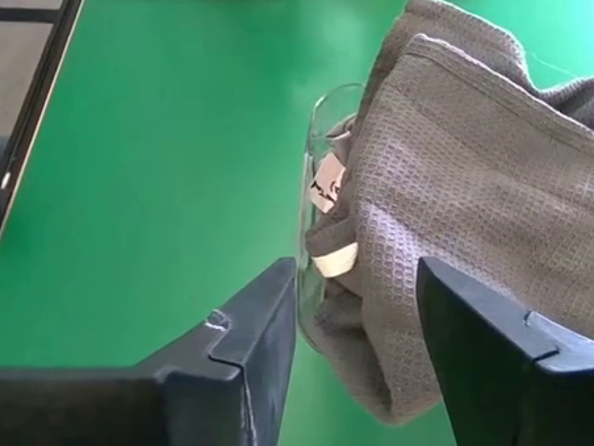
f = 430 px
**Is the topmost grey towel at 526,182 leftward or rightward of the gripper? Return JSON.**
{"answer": "right"}

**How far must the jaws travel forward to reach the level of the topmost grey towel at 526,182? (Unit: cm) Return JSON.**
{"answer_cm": 11.6}

